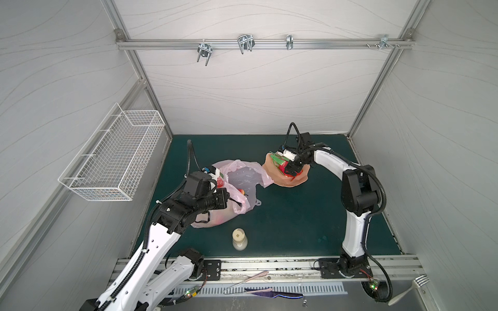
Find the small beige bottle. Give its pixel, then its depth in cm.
(240, 241), 73.7 cm
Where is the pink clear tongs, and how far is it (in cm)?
(263, 273), 74.2 cm
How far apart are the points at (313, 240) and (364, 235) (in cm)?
27.7
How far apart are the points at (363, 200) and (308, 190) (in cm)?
45.4
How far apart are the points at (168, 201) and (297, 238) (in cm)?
58.7
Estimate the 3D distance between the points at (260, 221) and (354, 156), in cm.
70.0
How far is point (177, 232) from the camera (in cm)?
46.0
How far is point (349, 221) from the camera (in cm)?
61.6
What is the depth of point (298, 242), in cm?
82.3
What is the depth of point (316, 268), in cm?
74.9
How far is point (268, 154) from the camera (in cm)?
105.7
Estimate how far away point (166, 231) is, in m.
0.446
